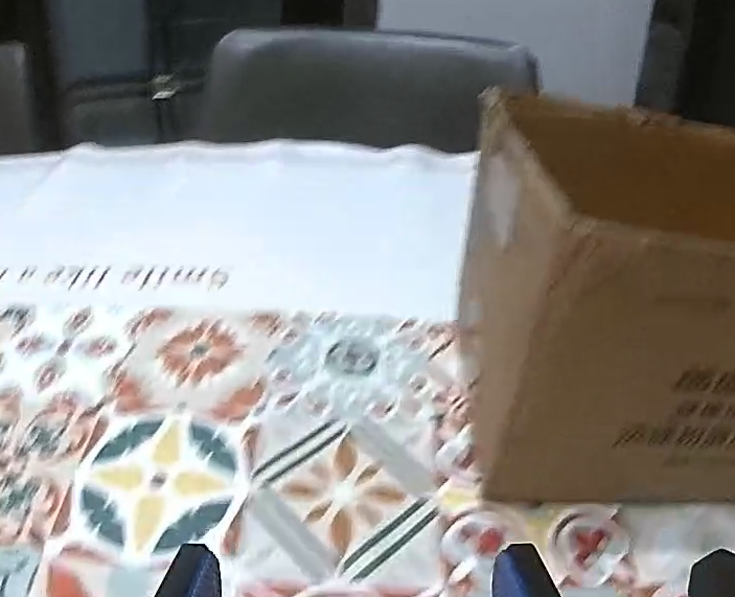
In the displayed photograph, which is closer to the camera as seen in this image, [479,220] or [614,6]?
[479,220]

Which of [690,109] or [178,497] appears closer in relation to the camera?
[178,497]

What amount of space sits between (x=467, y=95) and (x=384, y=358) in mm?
405

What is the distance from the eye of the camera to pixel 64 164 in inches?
24.33

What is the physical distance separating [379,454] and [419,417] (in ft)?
0.113

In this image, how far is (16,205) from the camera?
1.780 ft

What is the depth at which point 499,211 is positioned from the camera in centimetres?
27.8

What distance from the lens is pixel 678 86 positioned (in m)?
3.187

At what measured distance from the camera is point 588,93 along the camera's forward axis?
135.1 centimetres

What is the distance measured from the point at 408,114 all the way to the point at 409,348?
369 millimetres

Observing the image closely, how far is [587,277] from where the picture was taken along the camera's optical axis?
20.9cm

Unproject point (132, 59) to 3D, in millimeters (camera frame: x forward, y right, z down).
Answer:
(1432, -565, -604)

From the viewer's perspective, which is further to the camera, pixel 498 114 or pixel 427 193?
pixel 427 193

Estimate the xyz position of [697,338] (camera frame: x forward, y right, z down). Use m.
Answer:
(0.222, 0.126, 0.012)

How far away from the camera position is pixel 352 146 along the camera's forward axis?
67.6 centimetres

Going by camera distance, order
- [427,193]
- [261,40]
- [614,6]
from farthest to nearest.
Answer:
[614,6] > [261,40] > [427,193]

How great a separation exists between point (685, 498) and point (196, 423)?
0.842ft

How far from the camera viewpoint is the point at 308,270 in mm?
453

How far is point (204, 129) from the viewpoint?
67.6 cm

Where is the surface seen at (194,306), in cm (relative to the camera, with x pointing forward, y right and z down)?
(41.2, -11.3, 0.4)

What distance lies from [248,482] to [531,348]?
0.150m

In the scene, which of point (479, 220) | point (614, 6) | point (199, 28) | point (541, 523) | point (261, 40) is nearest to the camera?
point (541, 523)

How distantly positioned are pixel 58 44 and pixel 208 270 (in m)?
1.306
